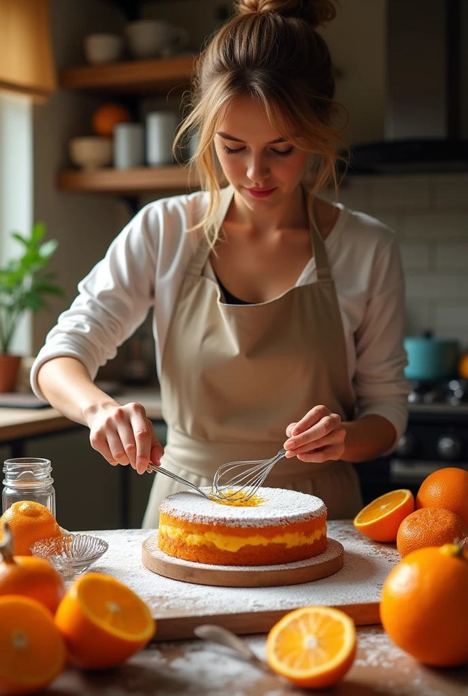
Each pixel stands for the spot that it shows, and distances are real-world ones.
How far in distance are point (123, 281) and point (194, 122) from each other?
13.0 inches

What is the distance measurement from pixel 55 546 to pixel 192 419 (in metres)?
0.53

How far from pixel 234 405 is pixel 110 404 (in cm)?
33

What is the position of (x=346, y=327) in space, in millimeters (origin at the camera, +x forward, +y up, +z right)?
(1562, 40, 216)

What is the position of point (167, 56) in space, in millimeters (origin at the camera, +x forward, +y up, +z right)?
(3021, 1085, -246)

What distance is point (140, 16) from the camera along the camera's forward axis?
11.5ft

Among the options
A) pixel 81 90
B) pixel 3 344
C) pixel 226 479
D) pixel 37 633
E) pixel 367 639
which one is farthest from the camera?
pixel 81 90

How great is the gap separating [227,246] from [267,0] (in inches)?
18.0

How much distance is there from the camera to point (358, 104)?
3172 millimetres

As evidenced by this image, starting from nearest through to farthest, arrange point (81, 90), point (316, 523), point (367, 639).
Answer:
1. point (367, 639)
2. point (316, 523)
3. point (81, 90)

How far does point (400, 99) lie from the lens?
2.96 metres

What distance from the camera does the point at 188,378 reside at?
1.54 meters

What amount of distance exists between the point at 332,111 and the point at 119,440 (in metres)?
0.73

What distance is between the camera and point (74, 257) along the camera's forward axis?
126 inches

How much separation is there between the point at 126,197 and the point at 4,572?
8.98 ft

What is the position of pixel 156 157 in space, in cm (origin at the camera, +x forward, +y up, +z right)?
(302, 71, -29)

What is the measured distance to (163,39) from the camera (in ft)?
10.1

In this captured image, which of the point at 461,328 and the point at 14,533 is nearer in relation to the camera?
the point at 14,533

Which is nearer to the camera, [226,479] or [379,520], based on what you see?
[379,520]

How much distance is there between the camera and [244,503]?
1.17m

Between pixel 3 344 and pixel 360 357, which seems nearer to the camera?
pixel 360 357

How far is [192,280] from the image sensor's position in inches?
62.3

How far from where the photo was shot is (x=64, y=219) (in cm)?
316
